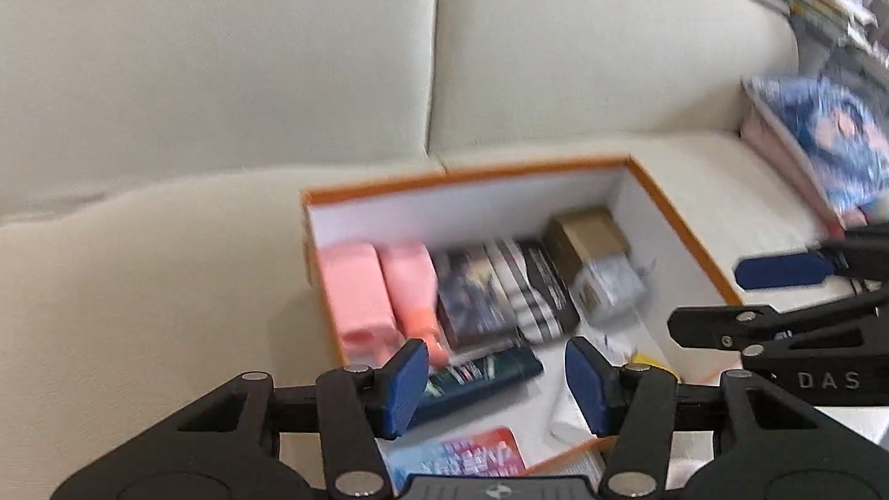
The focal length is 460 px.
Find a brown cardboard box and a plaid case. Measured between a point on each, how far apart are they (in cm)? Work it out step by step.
Brown cardboard box: at (583, 236), depth: about 41.1 cm
Plaid case: at (542, 304), depth: about 38.0 cm
Gap across the image: about 6.8 cm
Depth gap = 41.1 - 38.0 = 3.1 cm
Distance = sqrt(gap across the image^2 + depth gap^2) = sqrt(6.8^2 + 3.1^2) = 7.5 cm
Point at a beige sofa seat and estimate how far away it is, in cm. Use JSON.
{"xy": [134, 304], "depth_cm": 29.7}
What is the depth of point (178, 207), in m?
0.377
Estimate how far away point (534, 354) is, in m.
0.346
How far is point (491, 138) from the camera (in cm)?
61.9
